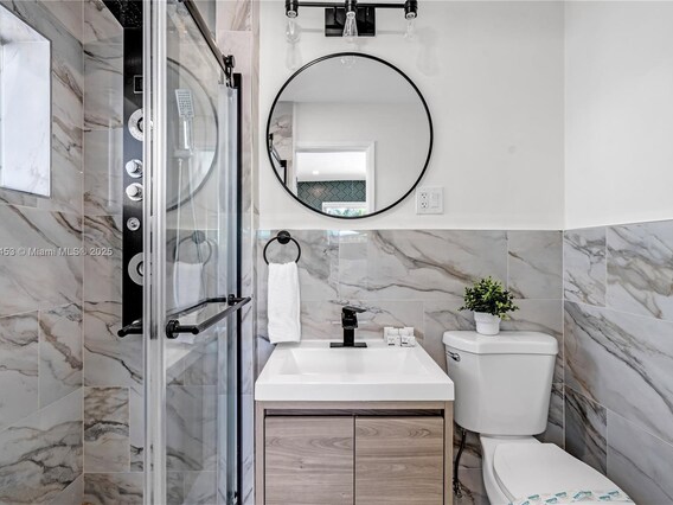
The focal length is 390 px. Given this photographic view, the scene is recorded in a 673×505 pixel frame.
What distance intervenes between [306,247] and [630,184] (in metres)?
1.21

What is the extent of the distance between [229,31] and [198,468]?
1.48m

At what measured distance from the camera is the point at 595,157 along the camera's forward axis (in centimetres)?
150

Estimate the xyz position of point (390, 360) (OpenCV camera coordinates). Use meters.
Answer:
(0.21, 0.43, 1.56)

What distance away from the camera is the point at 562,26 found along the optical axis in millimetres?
1707

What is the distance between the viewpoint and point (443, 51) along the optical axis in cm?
170

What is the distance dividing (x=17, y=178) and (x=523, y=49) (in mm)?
1867

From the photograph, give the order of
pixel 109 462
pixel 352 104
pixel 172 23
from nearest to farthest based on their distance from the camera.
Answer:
pixel 172 23 < pixel 109 462 < pixel 352 104

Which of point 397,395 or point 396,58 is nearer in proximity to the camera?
point 397,395

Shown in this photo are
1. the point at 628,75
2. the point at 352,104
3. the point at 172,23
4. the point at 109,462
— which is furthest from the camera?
the point at 352,104

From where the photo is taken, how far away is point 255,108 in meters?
1.59

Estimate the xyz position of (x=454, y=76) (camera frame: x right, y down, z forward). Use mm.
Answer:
(514, -766, 1701)

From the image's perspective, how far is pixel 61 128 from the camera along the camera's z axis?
0.95 metres

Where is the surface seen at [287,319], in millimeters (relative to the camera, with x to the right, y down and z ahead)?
(-200, 273, 1599)

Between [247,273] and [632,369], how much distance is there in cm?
136

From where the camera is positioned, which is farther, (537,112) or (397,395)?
(537,112)

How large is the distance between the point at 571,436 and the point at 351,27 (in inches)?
75.0

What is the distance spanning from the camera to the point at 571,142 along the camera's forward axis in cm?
166

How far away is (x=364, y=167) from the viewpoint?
1692 mm

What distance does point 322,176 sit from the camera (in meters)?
1.68

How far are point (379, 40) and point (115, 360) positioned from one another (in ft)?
5.19

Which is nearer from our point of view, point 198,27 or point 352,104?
point 198,27

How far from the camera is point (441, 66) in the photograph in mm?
1703
